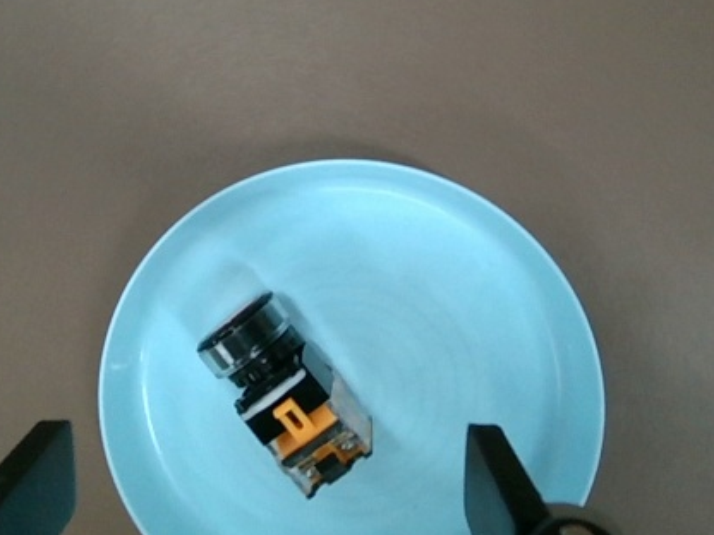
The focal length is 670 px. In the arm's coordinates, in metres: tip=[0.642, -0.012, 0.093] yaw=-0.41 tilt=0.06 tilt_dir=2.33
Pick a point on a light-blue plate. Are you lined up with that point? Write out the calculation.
Light-blue plate: pixel (448, 319)
Where the gripper would land: (291, 378)
Error right in the picture ≈ 0.058 m
Error up in the picture ≈ 0.013 m
Picture right, in the arm's axes = (cos(yaw), sin(yaw)) = (cos(-0.41), sin(-0.41)) = (0.917, -0.399)
Picture up, in the arm's axes = (-sin(yaw), cos(yaw)) = (0.399, 0.917)
Move = error right × picture right + error up × picture up = 0.058 × (0.917, -0.399) + 0.013 × (0.399, 0.917) = (0.058, -0.011) m
New position = tip + move = (0.642, -0.012) + (0.058, -0.011) = (0.700, -0.023) m
Distance to move = √(0.058² + (-0.011)²) = 0.059 m
Lined up (within 0.02 m)? 0.059 ≥ 0.02, so no
